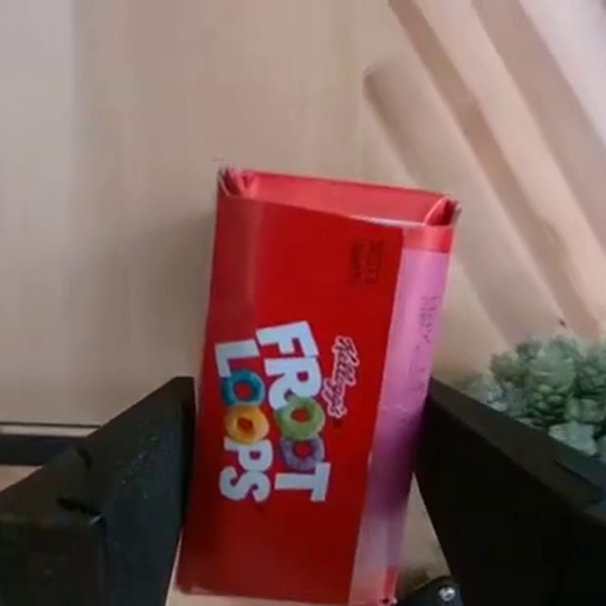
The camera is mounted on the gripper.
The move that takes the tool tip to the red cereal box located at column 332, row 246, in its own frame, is 0.001 meters right, 0.035 meters up and 0.015 meters back.
